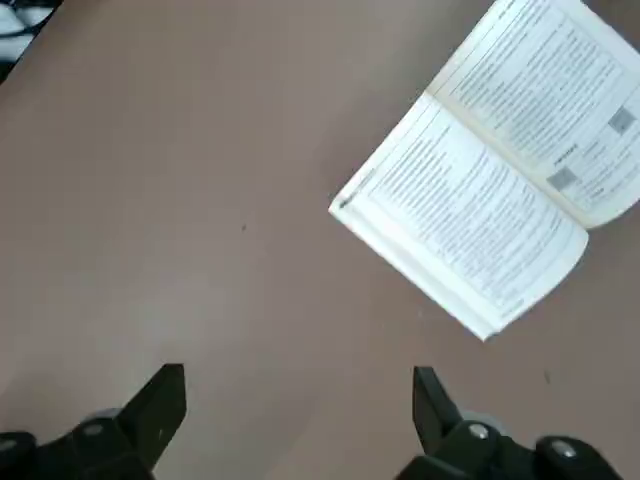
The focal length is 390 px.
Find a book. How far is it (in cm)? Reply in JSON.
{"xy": [489, 191], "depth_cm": 39.9}
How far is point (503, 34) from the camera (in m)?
0.397
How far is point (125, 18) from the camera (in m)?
0.407
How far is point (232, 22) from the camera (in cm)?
40.8
